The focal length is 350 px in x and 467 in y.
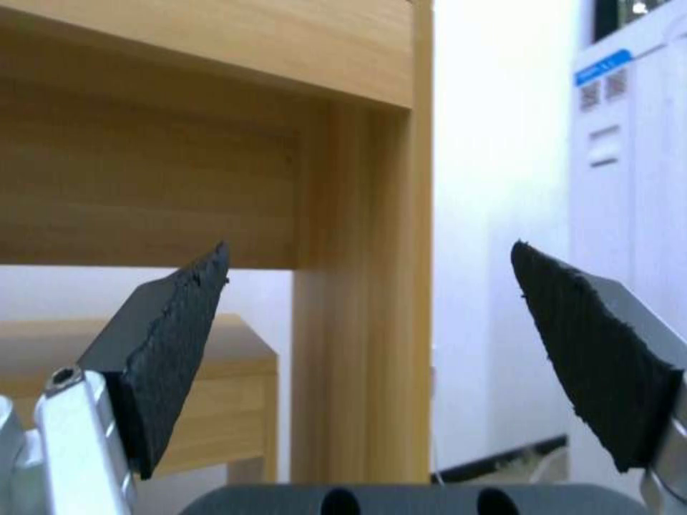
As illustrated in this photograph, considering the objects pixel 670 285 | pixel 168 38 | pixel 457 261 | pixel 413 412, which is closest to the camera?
pixel 168 38

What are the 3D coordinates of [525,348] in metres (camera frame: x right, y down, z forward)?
(0.693, 0.280, 1.341)

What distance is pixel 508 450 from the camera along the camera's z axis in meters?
1.306

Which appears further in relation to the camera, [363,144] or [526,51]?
[526,51]

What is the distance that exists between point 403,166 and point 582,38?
5.516ft

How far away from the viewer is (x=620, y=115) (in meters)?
0.881

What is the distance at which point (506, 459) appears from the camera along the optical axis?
4.232 ft

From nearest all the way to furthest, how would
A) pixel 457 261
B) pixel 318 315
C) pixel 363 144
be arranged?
pixel 363 144, pixel 318 315, pixel 457 261

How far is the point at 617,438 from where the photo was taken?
3.31 inches

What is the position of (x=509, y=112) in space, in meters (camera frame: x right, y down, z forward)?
(0.626, -0.408, 1.337)

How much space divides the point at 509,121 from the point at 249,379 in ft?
4.211

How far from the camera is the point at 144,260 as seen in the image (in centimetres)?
53.7

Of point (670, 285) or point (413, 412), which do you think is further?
point (670, 285)

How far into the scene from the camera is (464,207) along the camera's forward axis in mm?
1229

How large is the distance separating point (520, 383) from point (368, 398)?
1181 mm

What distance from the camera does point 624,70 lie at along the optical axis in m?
0.875

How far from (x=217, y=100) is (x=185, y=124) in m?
0.061

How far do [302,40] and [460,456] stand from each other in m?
1.236

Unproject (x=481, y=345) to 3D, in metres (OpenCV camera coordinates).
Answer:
(0.486, 0.251, 1.253)

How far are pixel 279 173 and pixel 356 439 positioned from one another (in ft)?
1.192

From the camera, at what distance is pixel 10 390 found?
31.9cm

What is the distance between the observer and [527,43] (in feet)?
4.533

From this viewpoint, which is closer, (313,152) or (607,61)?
(313,152)
